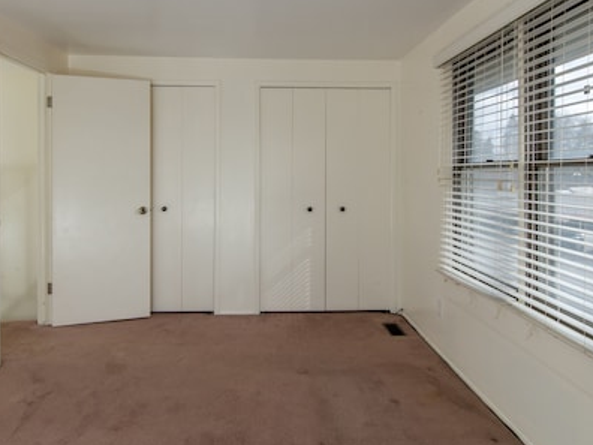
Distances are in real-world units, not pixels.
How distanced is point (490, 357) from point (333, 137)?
84.9 inches

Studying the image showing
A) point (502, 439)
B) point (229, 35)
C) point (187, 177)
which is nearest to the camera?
point (502, 439)

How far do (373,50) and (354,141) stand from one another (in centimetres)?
80

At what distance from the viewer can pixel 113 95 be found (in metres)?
3.32

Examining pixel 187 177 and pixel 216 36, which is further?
pixel 187 177

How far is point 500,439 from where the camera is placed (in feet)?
6.61

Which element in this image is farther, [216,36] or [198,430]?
[216,36]

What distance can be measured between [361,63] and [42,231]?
119 inches

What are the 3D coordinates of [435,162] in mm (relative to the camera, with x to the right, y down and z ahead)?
(981, -433, 2905)

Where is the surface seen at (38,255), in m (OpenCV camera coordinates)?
(-2.11, 0.25, 3.43)

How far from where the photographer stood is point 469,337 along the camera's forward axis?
2.50 m

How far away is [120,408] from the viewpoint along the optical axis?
229cm

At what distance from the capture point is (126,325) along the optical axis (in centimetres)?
345

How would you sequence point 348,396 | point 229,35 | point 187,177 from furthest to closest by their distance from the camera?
1. point 187,177
2. point 229,35
3. point 348,396

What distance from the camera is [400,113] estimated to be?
361 cm

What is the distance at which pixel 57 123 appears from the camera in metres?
3.22

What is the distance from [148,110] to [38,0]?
1.19m

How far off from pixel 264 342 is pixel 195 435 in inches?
44.5

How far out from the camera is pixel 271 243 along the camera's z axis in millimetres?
3746

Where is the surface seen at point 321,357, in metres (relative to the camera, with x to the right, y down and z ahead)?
(0.17, 0.90, 2.91)

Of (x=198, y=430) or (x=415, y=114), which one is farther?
(x=415, y=114)

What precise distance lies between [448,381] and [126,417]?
1.80m

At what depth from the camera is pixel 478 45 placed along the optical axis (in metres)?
2.24
